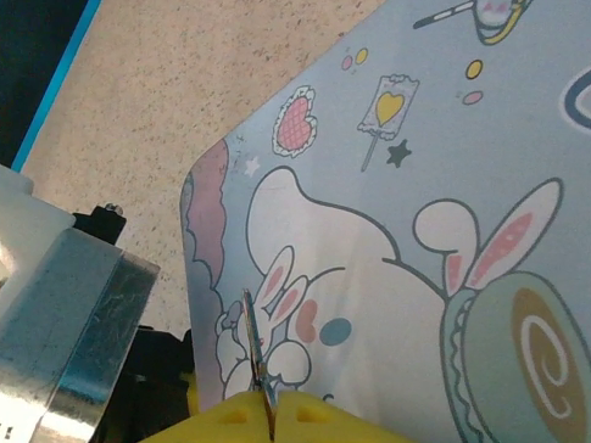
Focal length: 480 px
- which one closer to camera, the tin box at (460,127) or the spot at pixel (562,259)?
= spot at pixel (562,259)
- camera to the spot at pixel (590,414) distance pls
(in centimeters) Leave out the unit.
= 6.8
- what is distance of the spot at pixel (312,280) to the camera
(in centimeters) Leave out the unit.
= 11.5
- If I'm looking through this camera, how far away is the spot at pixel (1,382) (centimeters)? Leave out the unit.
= 8.2
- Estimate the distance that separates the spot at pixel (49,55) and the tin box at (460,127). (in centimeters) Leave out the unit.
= 60.8
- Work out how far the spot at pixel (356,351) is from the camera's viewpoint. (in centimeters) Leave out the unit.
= 9.9
